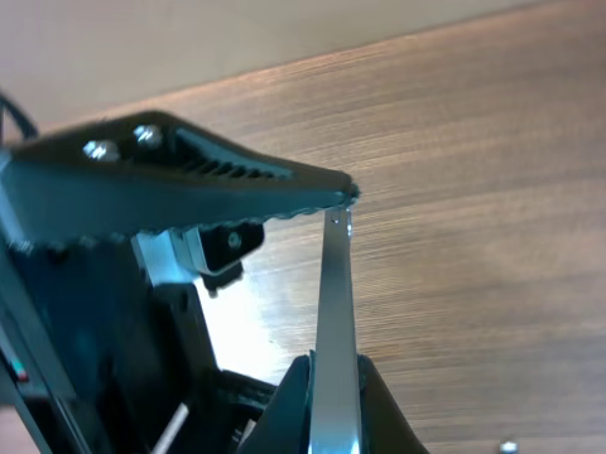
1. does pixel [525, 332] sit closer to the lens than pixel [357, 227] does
yep
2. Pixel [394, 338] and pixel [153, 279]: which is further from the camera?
pixel [394, 338]
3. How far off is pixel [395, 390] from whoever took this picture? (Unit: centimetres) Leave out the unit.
38.7
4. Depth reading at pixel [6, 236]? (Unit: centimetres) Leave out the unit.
10.2
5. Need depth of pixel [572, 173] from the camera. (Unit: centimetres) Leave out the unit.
40.3
